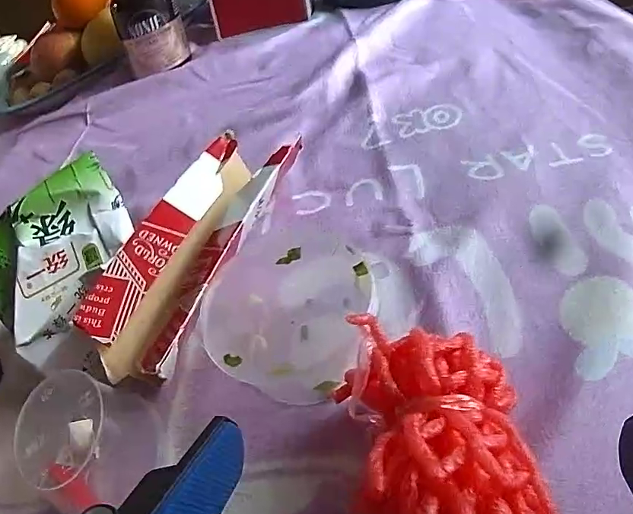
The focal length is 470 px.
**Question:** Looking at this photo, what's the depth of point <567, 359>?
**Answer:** 0.131 m

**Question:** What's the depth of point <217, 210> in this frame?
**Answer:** 0.183 m

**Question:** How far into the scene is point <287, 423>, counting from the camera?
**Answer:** 0.142 m

